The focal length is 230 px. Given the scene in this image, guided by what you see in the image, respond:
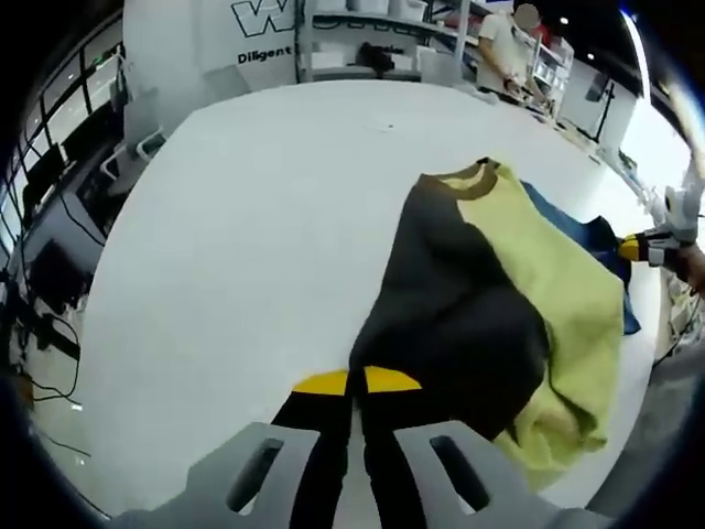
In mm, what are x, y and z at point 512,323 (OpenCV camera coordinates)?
(104, 39, 128)

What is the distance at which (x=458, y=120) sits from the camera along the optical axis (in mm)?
435

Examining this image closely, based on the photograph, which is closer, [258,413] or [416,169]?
[258,413]

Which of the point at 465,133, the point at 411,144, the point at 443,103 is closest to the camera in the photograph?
the point at 411,144

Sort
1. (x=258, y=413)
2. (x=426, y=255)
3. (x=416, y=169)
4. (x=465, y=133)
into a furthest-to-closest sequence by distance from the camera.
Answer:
(x=465, y=133) > (x=416, y=169) > (x=426, y=255) > (x=258, y=413)

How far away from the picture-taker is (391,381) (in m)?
0.090

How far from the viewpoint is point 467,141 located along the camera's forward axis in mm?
350

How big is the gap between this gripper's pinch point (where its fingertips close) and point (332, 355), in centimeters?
1.7

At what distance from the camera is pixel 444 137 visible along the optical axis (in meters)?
0.348

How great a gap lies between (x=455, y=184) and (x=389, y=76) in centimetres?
208.0

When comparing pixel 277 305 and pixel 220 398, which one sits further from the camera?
pixel 277 305

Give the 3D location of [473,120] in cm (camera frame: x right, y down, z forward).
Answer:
(29.5, -36.8, 46.2)

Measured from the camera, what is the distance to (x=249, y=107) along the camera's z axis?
469 millimetres

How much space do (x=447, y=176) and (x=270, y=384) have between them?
0.270 metres

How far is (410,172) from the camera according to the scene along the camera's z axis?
0.847ft

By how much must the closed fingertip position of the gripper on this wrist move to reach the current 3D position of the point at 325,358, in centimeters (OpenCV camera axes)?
(-1.7, 0.6, 0.8)

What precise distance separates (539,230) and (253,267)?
0.925 feet

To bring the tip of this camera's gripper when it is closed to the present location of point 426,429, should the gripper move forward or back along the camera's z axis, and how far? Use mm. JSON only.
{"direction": "back", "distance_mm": 67}

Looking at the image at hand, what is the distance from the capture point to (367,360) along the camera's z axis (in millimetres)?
118

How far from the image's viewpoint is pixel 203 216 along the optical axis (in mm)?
204

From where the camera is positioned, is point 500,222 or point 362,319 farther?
point 500,222

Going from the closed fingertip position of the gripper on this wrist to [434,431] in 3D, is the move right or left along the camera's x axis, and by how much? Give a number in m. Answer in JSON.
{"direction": "right", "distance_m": 0.026}

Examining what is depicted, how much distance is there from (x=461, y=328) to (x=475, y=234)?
0.090 metres

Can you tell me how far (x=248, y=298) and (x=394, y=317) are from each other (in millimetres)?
103

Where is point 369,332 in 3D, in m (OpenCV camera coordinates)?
(0.007, 0.040, 0.133)

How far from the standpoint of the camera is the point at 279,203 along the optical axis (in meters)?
0.215

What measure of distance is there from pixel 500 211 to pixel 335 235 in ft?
0.582
